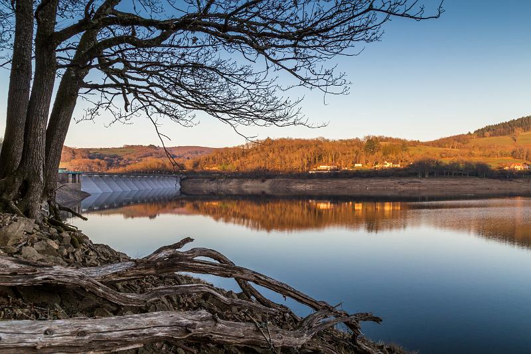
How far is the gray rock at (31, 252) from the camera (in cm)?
500.8
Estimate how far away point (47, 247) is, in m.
5.441
